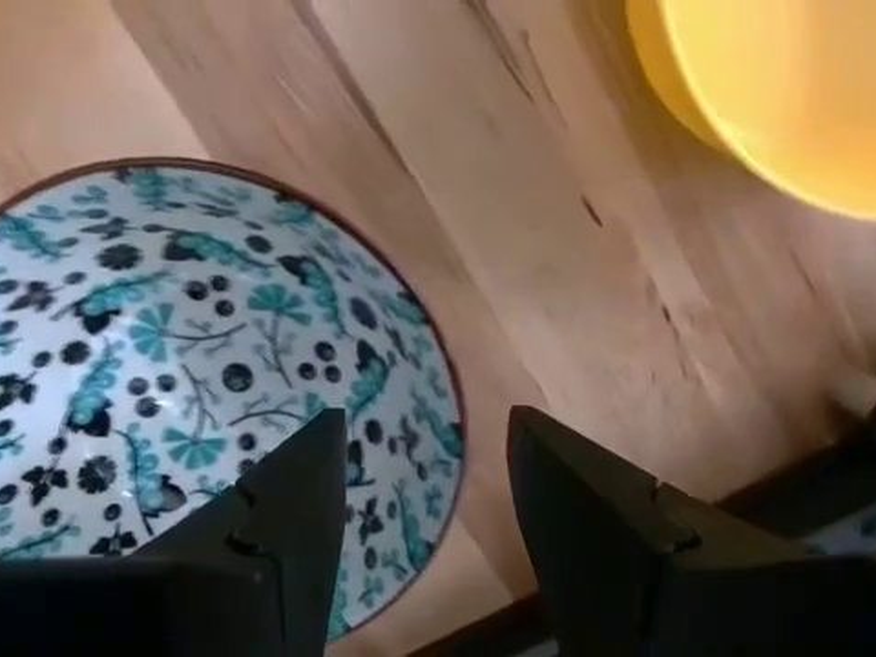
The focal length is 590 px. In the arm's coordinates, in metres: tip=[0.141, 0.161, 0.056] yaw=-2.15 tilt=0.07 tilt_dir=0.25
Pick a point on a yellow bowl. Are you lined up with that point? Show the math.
Yellow bowl: pixel (802, 81)
Where the gripper would land: (430, 385)
Error right in the picture ≈ 0.097 m
Error up in the picture ≈ 0.066 m
Picture right, in the arm's axes = (cos(yaw), sin(yaw)) = (cos(-2.15), sin(-2.15)) = (-0.547, -0.837)
Picture up, in the arm's axes = (-sin(yaw), cos(yaw)) = (0.837, -0.547)
Move = error right * picture right + error up * picture up = 0.097 * (-0.547, -0.837) + 0.066 * (0.837, -0.547) = (0.002, -0.117) m
Goal = tip + move = (0.141, 0.161) + (0.002, -0.117) = (0.143, 0.044) m
Distance to move = sqrt(0.002^2 + (-0.117)^2) = 0.117 m
Lined up (within 0.02 m)? 0.117 >= 0.02, so no
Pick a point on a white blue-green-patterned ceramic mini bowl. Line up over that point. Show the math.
White blue-green-patterned ceramic mini bowl: pixel (161, 309)
Where the gripper would land: (430, 385)
Error right in the picture ≈ -0.073 m
Error up in the picture ≈ 0.006 m
Picture right, in the arm's axes = (cos(yaw), sin(yaw)) = (cos(-2.15), sin(-2.15)) = (-0.547, -0.837)
Picture up, in the arm's axes = (-sin(yaw), cos(yaw)) = (0.837, -0.547)
Move = error right * picture right + error up * picture up = -0.073 * (-0.547, -0.837) + 0.006 * (0.837, -0.547) = (0.045, 0.058) m
Goal = tip + move = (0.141, 0.161) + (0.045, 0.058) = (0.186, 0.219) m
Distance to move = sqrt(0.045^2 + 0.058^2) = 0.073 m
Lined up already (within 0.02 m)? 0.073 >= 0.02, so no
